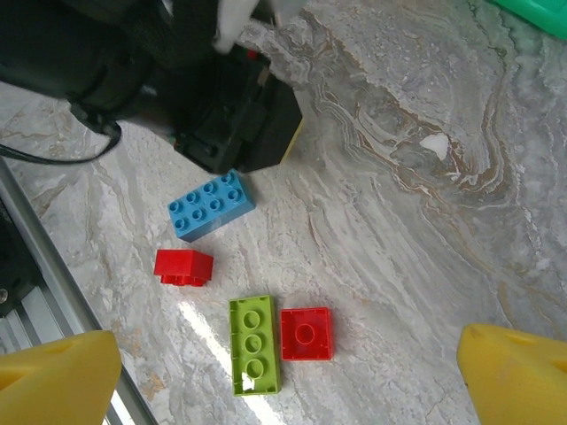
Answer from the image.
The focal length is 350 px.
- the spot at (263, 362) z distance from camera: 235 mm
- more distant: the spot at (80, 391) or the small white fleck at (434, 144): the small white fleck at (434, 144)
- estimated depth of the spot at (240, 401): 241 mm
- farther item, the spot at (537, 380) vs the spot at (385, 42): the spot at (385, 42)
